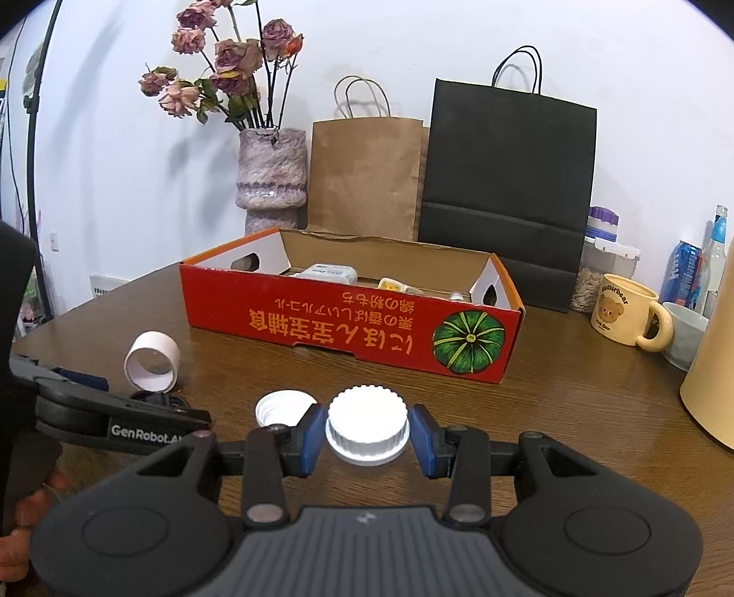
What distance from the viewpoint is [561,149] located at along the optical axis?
0.41m

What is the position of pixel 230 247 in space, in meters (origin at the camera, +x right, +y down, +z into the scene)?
(-0.169, -0.066, 0.403)

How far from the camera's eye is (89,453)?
0.517ft

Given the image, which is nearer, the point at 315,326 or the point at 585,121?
the point at 315,326

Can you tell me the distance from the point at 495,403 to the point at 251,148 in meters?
0.54

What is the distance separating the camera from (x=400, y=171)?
1.779 ft

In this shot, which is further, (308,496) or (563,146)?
(563,146)

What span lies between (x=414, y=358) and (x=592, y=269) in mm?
368

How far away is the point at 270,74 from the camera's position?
464mm

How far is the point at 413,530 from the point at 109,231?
1252 millimetres

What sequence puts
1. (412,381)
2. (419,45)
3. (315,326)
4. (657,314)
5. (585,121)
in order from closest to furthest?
(412,381)
(315,326)
(657,314)
(585,121)
(419,45)

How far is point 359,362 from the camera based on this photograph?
30.2cm

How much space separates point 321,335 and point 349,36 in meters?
0.60

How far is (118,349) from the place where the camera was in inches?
11.23

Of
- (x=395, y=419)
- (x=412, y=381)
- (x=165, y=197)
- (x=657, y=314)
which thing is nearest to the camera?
(x=395, y=419)

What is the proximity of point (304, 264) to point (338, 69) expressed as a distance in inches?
15.77

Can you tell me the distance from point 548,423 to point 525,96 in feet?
1.46

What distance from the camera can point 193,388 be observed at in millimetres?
245

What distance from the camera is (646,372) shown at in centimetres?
30.9

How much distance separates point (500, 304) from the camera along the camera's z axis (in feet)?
1.06

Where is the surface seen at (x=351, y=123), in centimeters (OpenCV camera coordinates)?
(-2.6, -30.9, 55.0)

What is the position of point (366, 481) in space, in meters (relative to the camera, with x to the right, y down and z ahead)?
(0.000, 0.105, 0.179)

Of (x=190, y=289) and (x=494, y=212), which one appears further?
(x=494, y=212)
